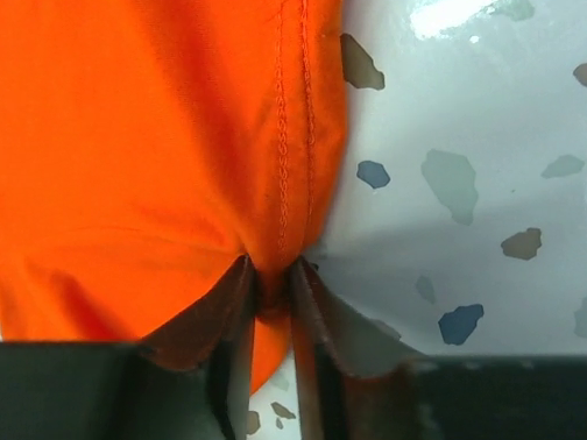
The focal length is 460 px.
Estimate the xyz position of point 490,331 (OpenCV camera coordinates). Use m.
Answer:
(0.054, 0.031, 0.128)

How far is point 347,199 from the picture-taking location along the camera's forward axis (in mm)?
137

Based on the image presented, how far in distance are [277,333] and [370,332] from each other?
7.9cm

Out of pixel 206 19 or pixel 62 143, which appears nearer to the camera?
pixel 206 19

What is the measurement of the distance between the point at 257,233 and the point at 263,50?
0.178 feet

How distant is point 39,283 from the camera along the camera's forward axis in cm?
21.4

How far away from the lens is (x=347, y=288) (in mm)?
145

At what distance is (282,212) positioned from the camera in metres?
0.140

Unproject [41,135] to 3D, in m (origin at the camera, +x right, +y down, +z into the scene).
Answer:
(-0.108, -0.036, 0.190)

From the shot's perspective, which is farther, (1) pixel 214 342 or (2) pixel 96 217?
(2) pixel 96 217

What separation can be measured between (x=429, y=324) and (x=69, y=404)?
0.120m

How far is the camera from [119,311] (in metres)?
0.200

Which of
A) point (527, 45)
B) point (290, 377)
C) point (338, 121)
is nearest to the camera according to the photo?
point (527, 45)

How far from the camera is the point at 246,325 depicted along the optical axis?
0.095 meters

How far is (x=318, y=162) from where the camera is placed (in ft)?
0.436

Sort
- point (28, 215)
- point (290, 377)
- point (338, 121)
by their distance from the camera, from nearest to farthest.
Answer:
1. point (338, 121)
2. point (290, 377)
3. point (28, 215)

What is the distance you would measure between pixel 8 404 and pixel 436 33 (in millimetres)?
115

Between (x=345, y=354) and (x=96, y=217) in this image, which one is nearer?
(x=345, y=354)

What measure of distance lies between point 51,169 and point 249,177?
0.342ft

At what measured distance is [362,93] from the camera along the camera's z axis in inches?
4.93

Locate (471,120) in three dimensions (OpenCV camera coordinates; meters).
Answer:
(0.044, -0.025, 0.115)

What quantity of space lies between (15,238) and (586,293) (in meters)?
0.237

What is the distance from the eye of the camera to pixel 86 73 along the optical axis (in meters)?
0.167
